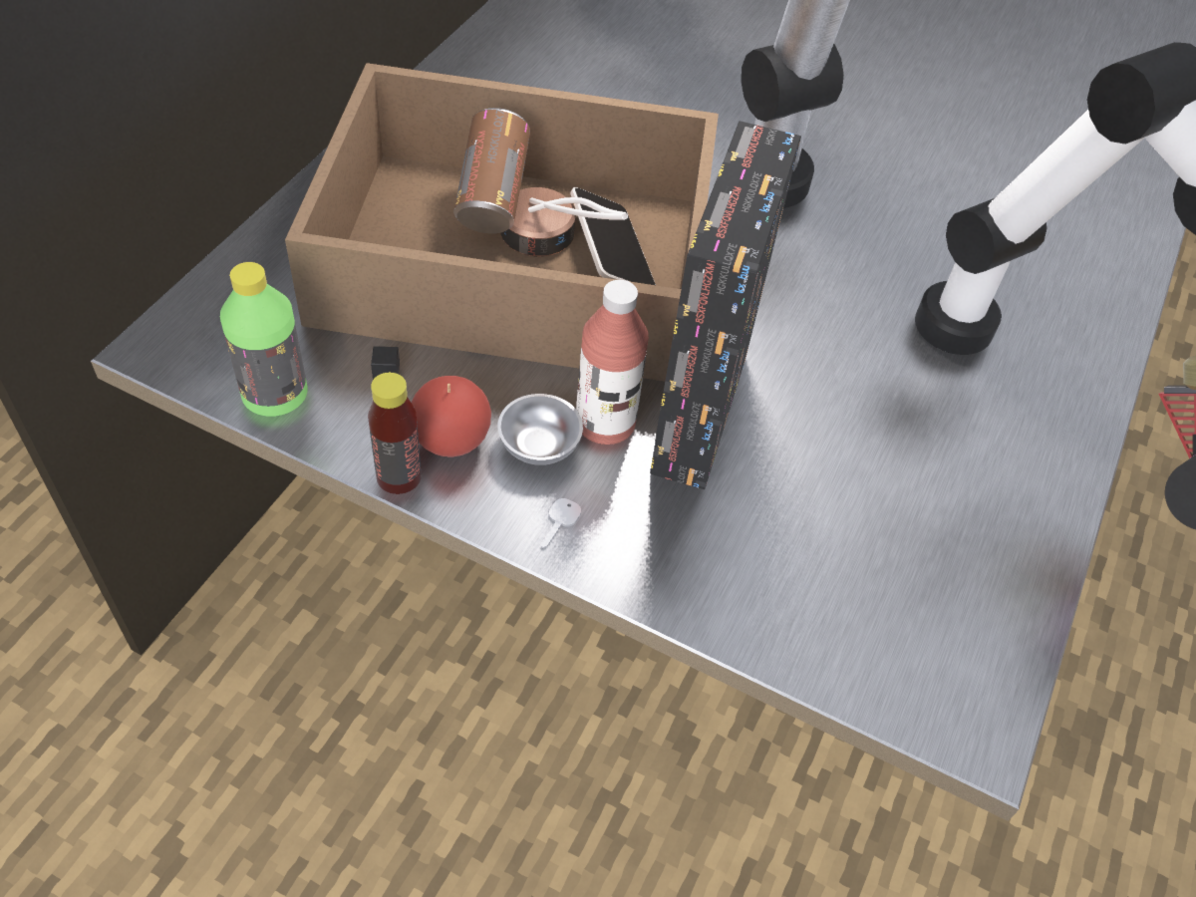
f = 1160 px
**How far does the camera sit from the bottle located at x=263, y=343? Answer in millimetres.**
1058

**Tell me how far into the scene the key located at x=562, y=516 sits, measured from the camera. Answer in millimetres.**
1084

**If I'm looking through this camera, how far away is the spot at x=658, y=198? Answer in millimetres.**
1375

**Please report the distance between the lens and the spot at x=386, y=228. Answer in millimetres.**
1310

